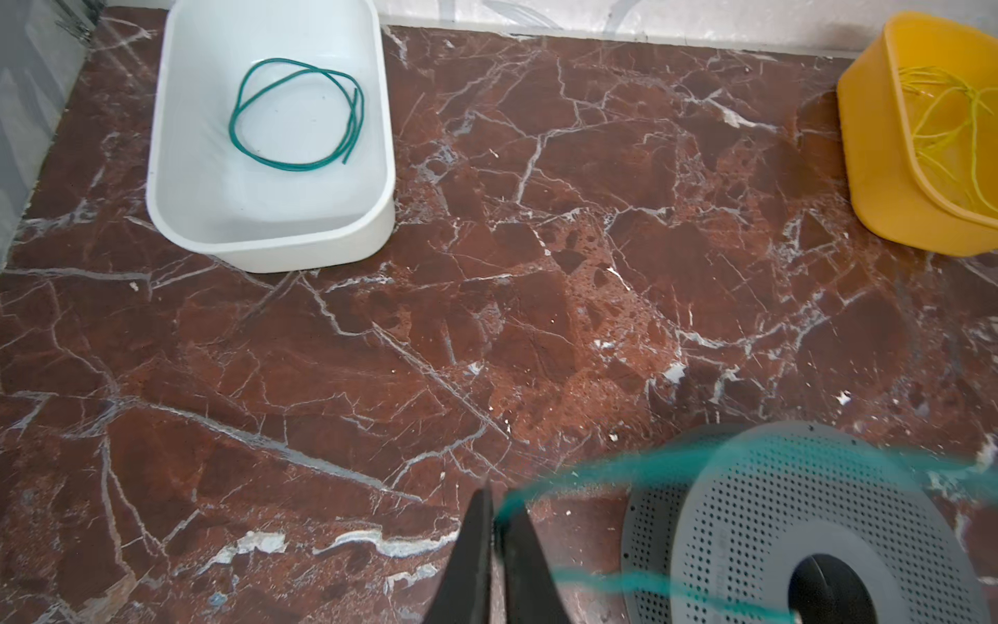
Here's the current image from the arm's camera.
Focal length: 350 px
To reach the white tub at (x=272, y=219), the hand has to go left.
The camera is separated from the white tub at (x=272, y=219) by 12.1 inches.
